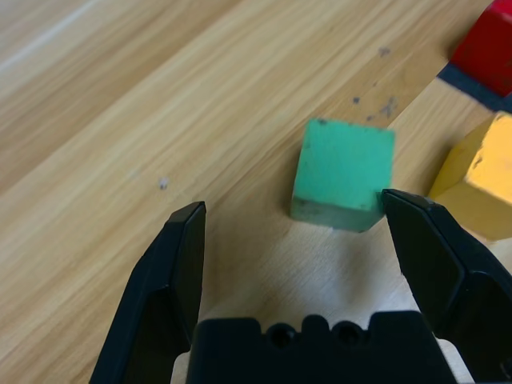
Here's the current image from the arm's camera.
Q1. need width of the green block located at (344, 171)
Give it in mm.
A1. ~38 millimetres

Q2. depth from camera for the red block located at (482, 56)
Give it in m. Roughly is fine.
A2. ~0.18 metres

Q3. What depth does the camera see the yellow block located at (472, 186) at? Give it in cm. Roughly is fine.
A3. ~13 centimetres

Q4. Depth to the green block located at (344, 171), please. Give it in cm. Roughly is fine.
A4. ~13 centimetres

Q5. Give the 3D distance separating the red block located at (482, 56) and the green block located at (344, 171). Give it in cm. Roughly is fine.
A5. ~12 centimetres

